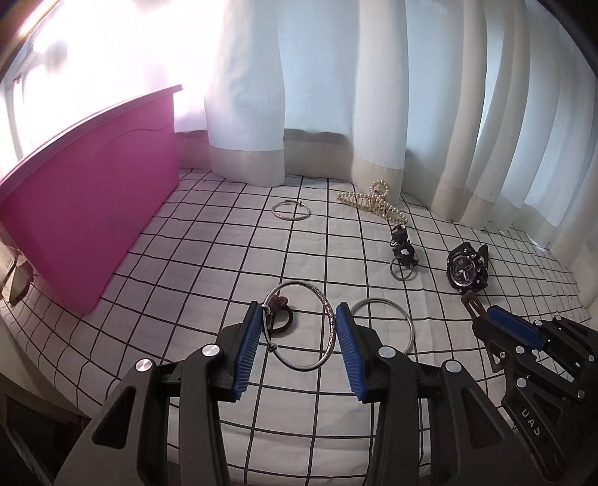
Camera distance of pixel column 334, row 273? ~254 millimetres
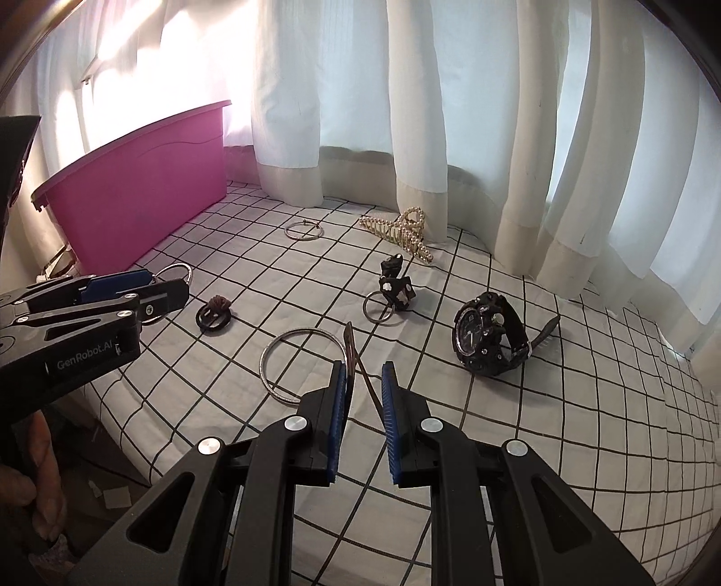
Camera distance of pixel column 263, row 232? ~352 millimetres
